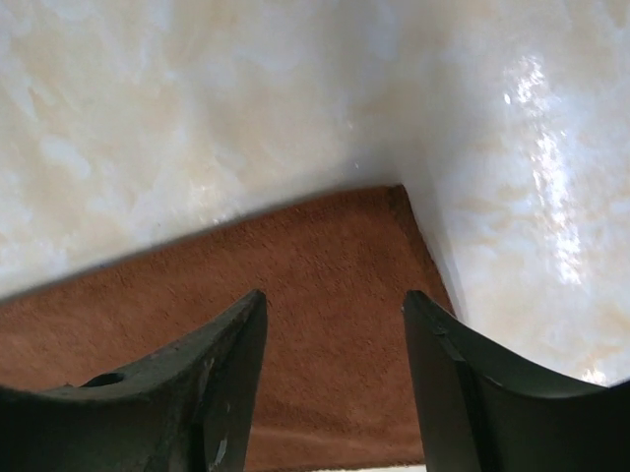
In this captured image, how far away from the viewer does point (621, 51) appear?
0.421 ft

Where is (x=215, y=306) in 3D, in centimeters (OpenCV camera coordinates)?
(-4.9, 3.5, 21.3)

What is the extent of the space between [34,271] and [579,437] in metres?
0.266

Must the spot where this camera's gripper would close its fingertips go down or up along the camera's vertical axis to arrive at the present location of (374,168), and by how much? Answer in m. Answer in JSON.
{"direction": "up", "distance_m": 0.048}

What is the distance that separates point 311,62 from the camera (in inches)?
6.17

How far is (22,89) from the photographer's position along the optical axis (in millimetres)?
196

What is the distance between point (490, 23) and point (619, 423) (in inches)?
5.32

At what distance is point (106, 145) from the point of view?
19.5cm

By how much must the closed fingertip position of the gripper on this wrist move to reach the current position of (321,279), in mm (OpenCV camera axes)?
(-5, -2, 41)

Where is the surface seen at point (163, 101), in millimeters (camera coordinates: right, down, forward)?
(-61, -55, 179)

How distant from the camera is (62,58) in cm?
18.4

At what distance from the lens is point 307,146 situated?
0.556 feet

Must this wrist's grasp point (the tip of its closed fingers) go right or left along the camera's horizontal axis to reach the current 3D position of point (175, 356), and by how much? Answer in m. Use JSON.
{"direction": "left", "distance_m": 0.036}

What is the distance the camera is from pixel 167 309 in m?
0.221

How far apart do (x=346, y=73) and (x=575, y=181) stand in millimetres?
91

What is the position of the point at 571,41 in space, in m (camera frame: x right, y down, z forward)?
(0.083, -0.063, 0.131)

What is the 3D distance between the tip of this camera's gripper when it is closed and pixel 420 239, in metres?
0.045

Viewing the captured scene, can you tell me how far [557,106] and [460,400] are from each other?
112 millimetres

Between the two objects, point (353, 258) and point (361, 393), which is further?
point (361, 393)

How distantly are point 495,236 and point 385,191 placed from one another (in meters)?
0.047

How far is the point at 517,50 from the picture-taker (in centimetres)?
13.7

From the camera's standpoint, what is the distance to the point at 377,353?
0.196 m

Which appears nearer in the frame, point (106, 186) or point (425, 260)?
point (425, 260)

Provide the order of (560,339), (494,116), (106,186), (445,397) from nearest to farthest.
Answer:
1. (445,397)
2. (494,116)
3. (560,339)
4. (106,186)

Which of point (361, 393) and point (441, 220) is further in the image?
point (361, 393)

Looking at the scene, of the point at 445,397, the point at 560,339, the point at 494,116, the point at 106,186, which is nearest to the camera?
the point at 445,397

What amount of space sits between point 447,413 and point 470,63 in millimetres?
114
